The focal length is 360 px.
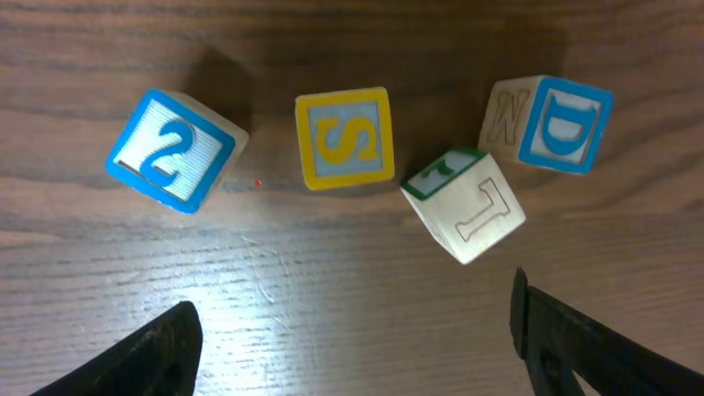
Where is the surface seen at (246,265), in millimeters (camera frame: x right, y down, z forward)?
(-43, 29, 150)

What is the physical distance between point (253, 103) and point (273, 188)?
0.111 feet

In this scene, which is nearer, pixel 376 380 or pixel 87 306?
pixel 87 306

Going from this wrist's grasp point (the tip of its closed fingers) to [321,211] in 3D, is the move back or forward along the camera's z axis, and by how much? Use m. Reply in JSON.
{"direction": "forward", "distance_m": 0.055}

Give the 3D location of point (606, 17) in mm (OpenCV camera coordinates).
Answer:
(109, -76, 149)

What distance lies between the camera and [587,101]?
12.4 cm

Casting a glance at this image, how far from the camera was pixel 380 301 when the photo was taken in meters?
0.163

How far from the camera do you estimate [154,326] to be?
0.245 feet

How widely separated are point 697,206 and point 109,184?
0.270m

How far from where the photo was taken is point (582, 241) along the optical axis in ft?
0.566

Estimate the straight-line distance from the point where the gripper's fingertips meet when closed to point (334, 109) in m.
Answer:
0.064

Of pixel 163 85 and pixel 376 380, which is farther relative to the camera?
pixel 376 380

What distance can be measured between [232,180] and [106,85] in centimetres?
5.5

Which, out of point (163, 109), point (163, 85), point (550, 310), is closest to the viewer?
point (550, 310)

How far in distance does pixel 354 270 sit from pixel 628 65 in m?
0.151

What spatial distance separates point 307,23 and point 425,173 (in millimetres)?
73

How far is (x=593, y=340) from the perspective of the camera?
0.211ft

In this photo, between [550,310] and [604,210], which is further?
[604,210]

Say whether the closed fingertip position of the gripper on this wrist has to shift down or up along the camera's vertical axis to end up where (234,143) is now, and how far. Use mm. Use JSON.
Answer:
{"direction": "up", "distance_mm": 51}

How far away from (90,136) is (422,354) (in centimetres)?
17.0

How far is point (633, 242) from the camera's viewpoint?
0.581 ft

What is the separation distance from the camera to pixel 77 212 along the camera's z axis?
13.5cm

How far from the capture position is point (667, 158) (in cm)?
16.9

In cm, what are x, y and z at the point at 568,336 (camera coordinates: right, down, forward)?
(4.3, 2.7, 6.9)

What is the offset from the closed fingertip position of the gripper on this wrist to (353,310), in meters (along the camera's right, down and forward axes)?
(0.002, 0.017, 0.067)

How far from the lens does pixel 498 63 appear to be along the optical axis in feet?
0.481

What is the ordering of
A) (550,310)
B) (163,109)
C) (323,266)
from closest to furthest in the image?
(550,310), (163,109), (323,266)
